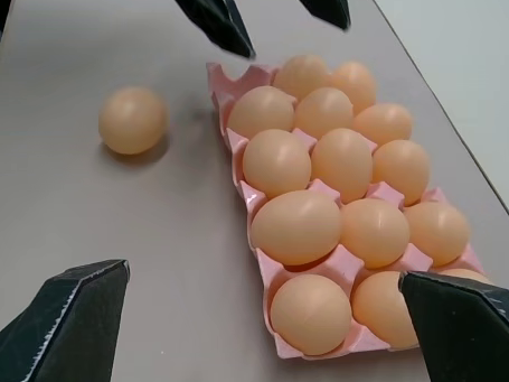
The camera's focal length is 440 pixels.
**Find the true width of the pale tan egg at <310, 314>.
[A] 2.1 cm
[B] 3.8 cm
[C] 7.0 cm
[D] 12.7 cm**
[B]

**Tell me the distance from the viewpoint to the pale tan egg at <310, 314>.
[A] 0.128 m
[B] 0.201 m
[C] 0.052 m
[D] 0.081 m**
[B]

